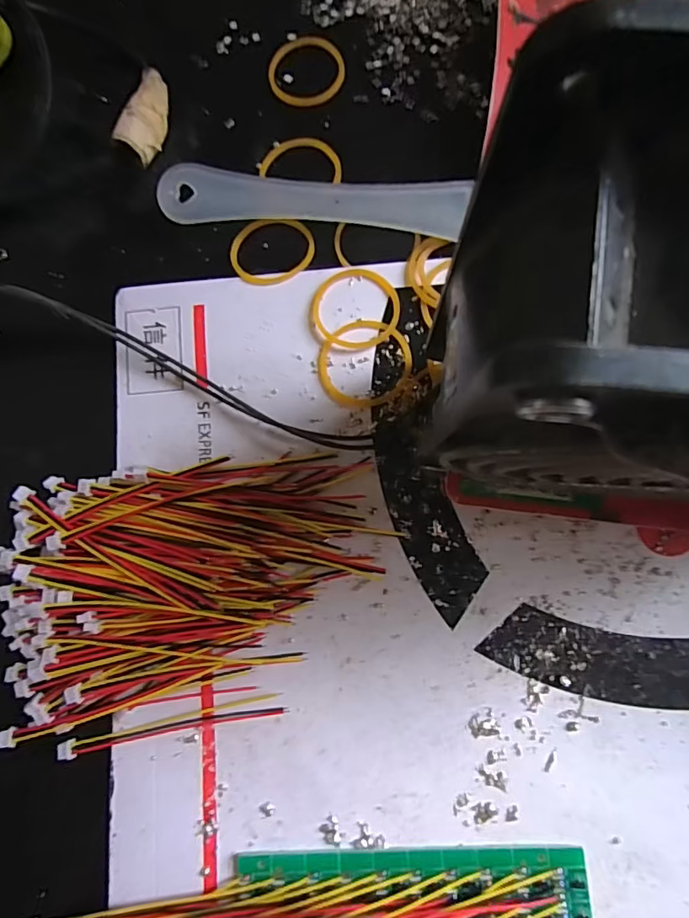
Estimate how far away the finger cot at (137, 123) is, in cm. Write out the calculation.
Edge pixels: (158, 71), (119, 142)
Real span: about 3.0 cm
Span in pixels = sqrt((158 - 119)^2 + (142 - 71)^2) = 81 px
Focal length: about 510 px
Depth = focal length * real span / span in pixels = 510 * 3.0 / 81 = 18.9 cm
